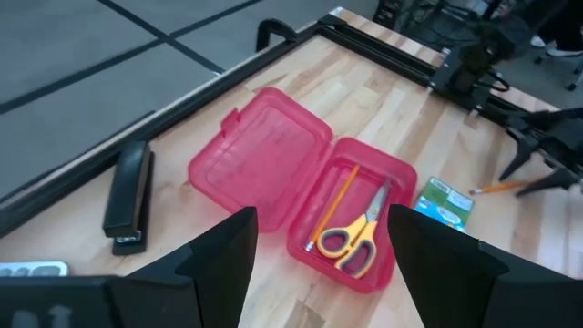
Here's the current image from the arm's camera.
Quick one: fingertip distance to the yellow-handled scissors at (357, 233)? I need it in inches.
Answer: 12
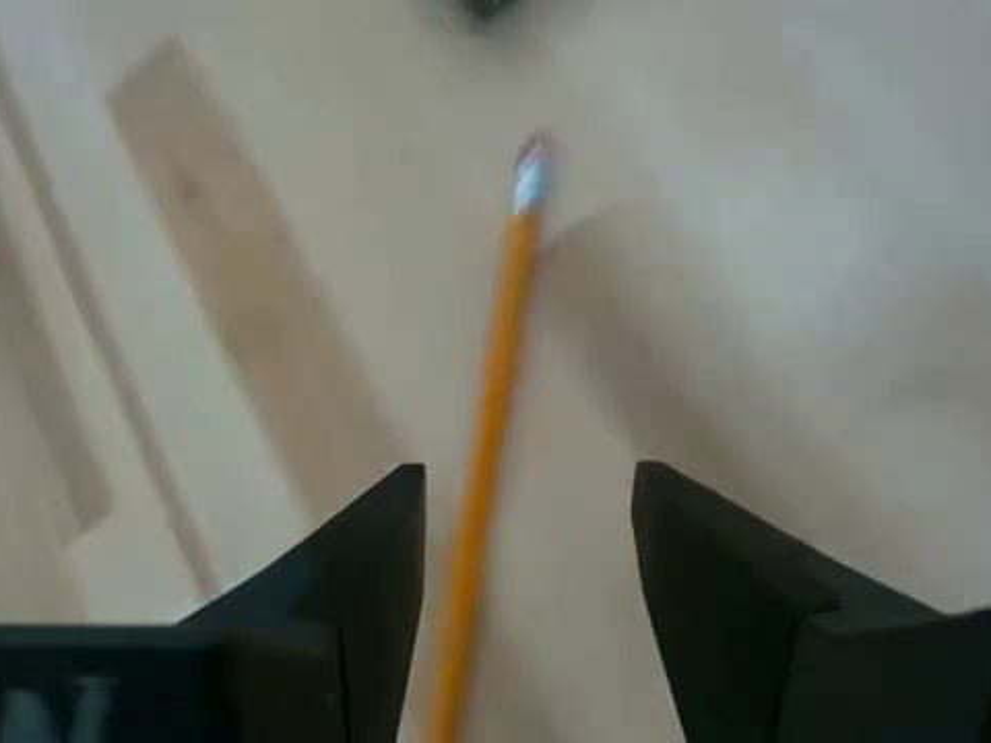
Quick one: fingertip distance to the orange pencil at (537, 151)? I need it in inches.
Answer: 5
